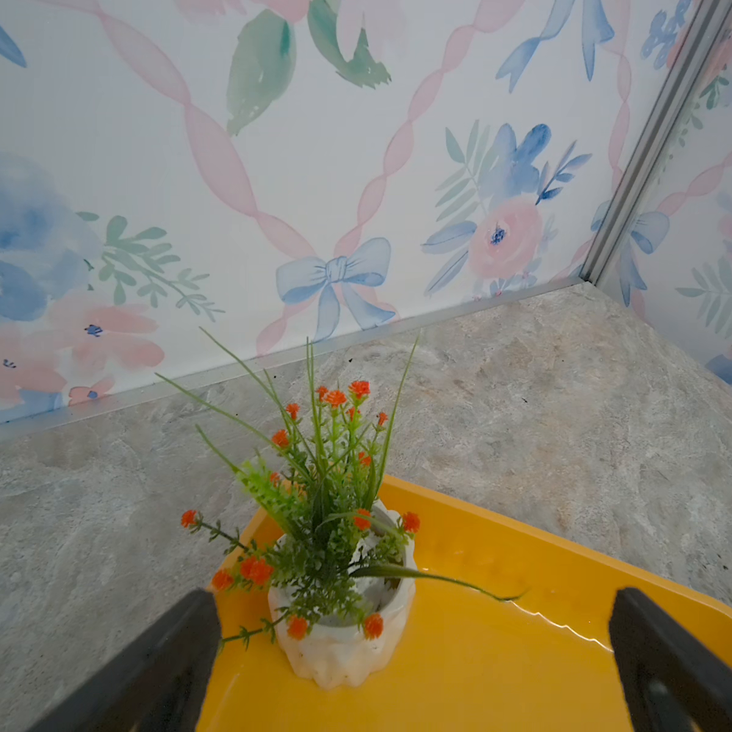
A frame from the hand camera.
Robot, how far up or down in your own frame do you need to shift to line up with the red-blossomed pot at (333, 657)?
down 14.8 cm
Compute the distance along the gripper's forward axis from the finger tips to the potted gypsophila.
7.1 cm
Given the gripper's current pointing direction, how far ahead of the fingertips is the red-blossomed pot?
7.5 cm
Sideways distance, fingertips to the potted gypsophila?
left 3.8 cm
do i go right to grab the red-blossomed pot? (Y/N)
N
